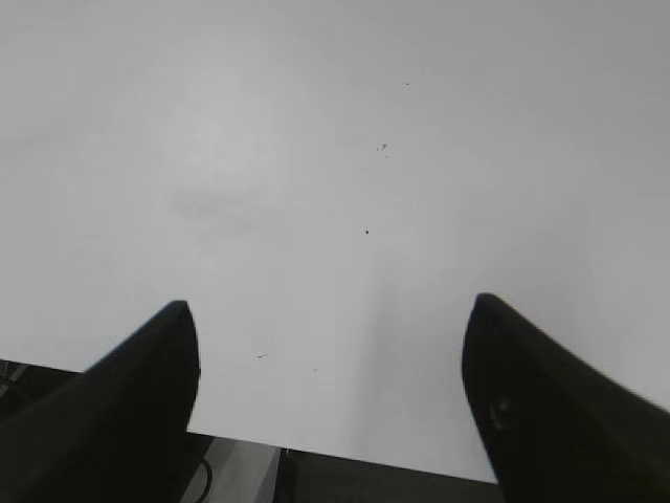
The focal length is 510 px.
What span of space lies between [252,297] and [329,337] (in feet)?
0.17

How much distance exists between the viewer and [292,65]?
309 mm

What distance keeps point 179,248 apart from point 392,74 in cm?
16.4

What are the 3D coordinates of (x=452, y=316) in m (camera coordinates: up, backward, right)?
(-0.050, -0.305, 0.068)

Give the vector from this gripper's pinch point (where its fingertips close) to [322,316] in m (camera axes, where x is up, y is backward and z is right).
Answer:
(-0.025, -0.185, -0.007)

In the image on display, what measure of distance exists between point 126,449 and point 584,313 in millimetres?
284

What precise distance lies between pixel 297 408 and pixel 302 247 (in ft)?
0.31

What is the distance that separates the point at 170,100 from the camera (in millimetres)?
310

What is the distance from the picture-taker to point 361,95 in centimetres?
30.8

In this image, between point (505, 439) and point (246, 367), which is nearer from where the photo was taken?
point (505, 439)

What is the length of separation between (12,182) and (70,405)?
285 mm

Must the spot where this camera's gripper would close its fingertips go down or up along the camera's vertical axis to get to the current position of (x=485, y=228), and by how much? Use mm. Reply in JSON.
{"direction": "up", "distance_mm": 27}

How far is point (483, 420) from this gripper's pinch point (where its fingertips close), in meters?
0.04

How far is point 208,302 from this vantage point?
30.7cm

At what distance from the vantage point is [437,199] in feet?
1.00

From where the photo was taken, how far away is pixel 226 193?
0.31 m

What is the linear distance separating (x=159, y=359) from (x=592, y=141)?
0.29 metres

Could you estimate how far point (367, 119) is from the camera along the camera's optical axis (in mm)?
308

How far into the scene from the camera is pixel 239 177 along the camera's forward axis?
308mm

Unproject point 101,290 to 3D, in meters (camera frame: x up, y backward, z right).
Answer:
(-0.035, -0.308, -0.141)

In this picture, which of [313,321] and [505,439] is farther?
[313,321]

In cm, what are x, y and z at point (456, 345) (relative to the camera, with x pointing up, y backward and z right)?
(-6.7, -30.5, 7.1)

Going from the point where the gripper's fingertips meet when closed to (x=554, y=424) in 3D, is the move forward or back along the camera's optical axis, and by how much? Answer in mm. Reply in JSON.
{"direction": "back", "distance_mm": 42}

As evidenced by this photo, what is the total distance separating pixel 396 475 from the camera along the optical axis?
31.1cm
